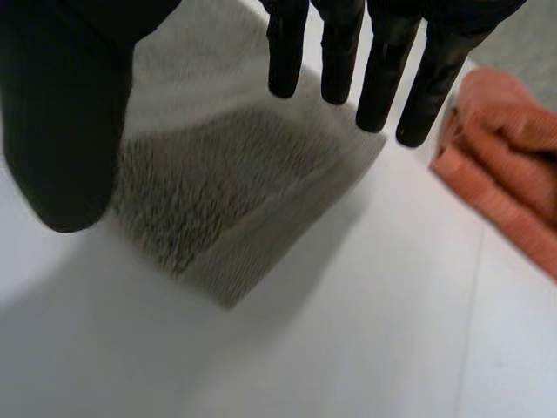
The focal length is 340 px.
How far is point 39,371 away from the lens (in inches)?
4.04

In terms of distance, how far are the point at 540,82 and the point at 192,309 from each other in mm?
691

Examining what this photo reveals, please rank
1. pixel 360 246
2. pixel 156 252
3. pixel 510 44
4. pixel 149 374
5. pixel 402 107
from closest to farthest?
1. pixel 149 374
2. pixel 156 252
3. pixel 360 246
4. pixel 402 107
5. pixel 510 44

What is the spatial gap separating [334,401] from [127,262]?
0.099m

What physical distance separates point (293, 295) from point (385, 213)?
0.317 feet

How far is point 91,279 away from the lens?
4.80 inches

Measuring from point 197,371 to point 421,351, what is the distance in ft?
0.372

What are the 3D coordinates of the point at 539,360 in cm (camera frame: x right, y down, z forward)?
(16.1, 9.4, 20.7)

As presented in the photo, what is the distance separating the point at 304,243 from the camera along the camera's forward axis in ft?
0.570

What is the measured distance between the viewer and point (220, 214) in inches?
6.15

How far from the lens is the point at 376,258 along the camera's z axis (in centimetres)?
19.3

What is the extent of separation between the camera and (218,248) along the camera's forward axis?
15.0 cm

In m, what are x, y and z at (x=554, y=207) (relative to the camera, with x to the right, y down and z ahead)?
(0.209, 0.001, 0.254)

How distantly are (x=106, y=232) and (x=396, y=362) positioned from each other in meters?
0.141

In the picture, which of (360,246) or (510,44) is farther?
(510,44)

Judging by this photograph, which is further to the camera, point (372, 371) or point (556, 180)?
point (556, 180)

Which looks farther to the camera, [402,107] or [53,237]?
[402,107]

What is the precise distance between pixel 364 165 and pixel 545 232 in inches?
5.96

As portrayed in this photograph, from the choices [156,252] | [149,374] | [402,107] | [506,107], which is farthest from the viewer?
[402,107]

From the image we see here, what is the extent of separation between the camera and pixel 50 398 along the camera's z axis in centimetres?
10.1

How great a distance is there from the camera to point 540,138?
232 millimetres

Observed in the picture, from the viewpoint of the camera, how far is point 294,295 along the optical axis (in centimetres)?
15.5

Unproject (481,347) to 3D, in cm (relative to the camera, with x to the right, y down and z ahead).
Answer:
(11.6, 8.0, 19.1)
